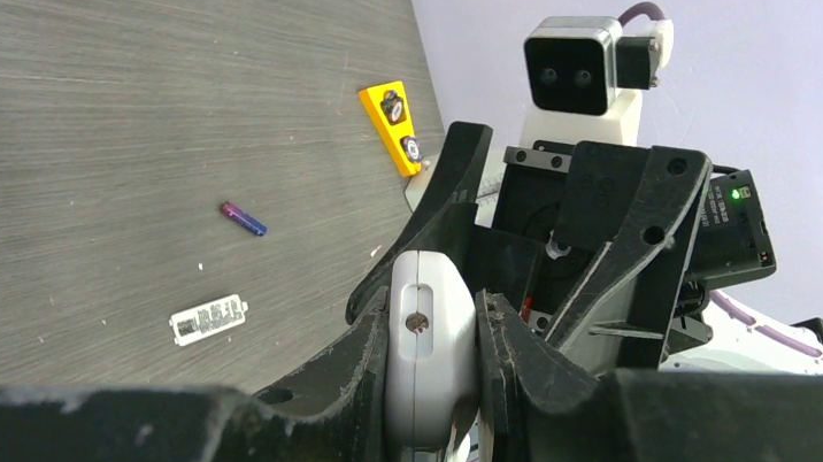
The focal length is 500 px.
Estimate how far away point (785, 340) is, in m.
0.412
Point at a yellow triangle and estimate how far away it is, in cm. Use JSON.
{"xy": [393, 129], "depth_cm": 66.1}
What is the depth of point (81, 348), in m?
0.301
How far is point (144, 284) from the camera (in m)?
0.343
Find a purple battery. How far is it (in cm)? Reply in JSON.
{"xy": [228, 207], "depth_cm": 41.1}
